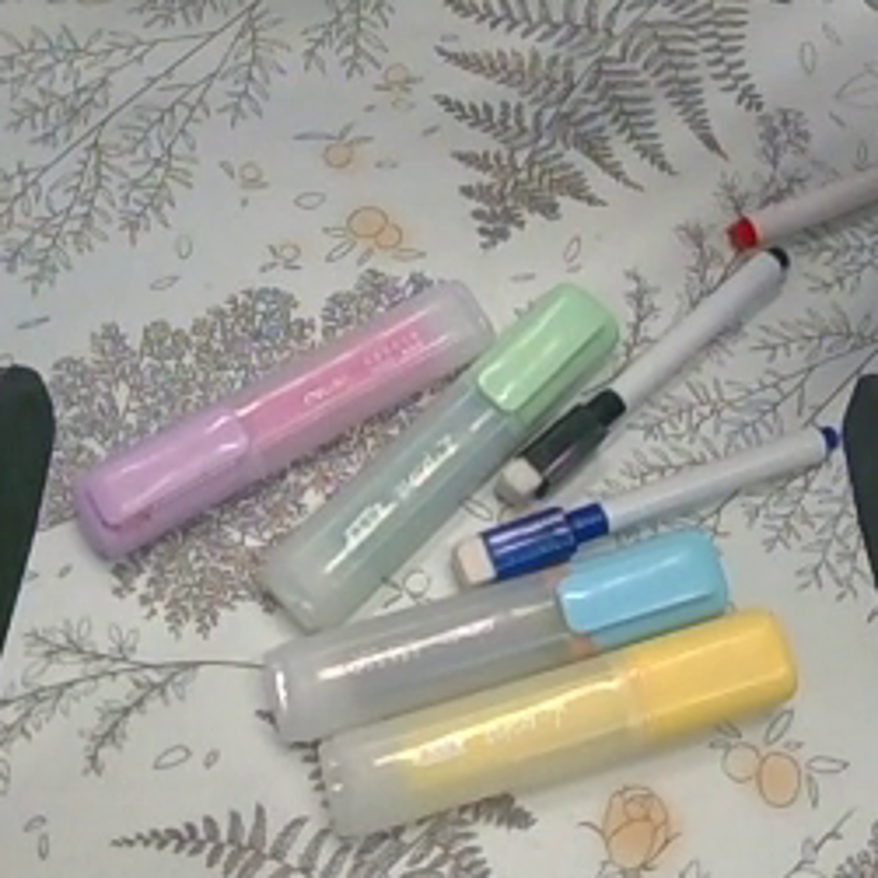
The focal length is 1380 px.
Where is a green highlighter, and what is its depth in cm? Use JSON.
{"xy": [365, 536], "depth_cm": 34.5}
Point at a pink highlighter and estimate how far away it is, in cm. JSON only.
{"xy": [201, 459], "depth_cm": 34.4}
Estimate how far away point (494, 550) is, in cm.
34.7
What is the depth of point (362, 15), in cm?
43.3
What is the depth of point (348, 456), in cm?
36.7
